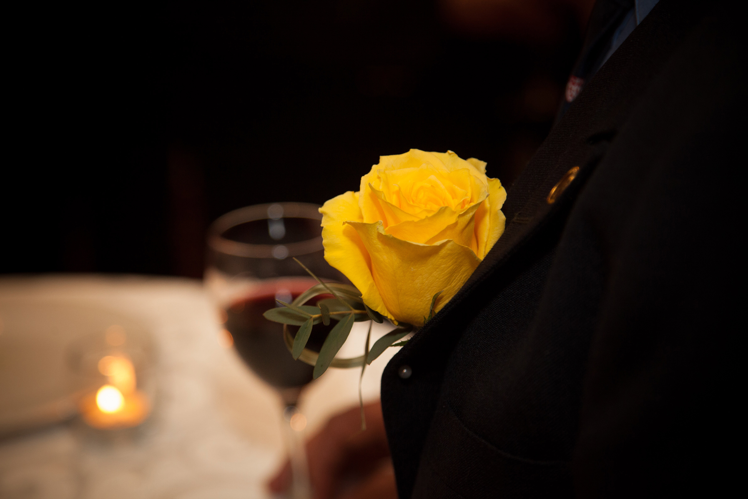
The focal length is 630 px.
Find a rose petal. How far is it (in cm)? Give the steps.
Location: (413, 272)
Edge pixels: (348, 223), (461, 284)
Size in the image = √((461 - 348)² + (284 - 223)²) = 128 px
Real size ≈ 4.1 cm
Depth = focal length × real size / size in the image = 630 × 4.1 / 128 = 20.2 cm
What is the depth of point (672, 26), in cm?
19.3
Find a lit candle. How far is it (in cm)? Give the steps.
Location: (116, 397)
Edge pixels: (109, 429), (123, 357)
Size in the image = √((123 - 109)² + (429 - 357)²) = 73 px
Real size ≈ 4.6 cm
Depth = focal length × real size / size in the image = 630 × 4.6 / 73 = 39.7 cm
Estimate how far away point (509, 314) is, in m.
0.209
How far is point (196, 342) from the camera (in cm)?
48.0
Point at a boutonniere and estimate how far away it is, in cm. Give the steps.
Location: (397, 250)
Edge pixels: (294, 357), (482, 162)
Size in the image = √((482 - 294)² + (357 - 162)²) = 271 px
Real size ≈ 8.9 cm
Depth = focal length × real size / size in the image = 630 × 8.9 / 271 = 20.7 cm
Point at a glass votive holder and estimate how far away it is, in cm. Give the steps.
Location: (113, 378)
Edge pixels: (111, 325), (116, 429)
Size in the image = √((116 - 111)² + (429 - 325)²) = 104 px
Real size ≈ 6.5 cm
Depth = focal length × real size / size in the image = 630 × 6.5 / 104 = 39.4 cm
